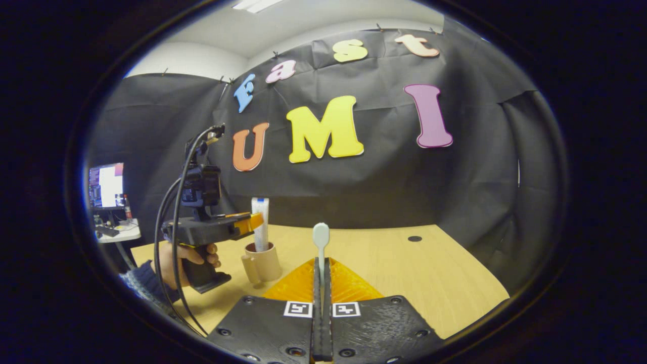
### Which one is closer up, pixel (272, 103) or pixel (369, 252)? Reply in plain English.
Out of pixel (272, 103) and pixel (369, 252), closest to the camera is pixel (369, 252).

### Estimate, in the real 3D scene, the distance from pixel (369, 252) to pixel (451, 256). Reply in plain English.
The direct distance between pixel (369, 252) and pixel (451, 256) works out to 26.0cm.

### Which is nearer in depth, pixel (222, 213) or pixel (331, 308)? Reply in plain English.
Comparing pixel (222, 213) and pixel (331, 308), the smaller distance from the camera belongs to pixel (331, 308).

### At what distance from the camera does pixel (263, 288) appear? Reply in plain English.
In this image, the depth of pixel (263, 288) is roughly 28.6cm.

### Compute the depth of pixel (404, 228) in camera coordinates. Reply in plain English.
Seen from the camera, pixel (404, 228) lies at a depth of 63.1cm.

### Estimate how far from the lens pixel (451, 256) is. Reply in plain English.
The distance from the camera to pixel (451, 256) is 31.7cm.

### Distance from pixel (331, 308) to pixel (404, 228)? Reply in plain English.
Measured point to point, pixel (404, 228) and pixel (331, 308) are 67.1cm apart.

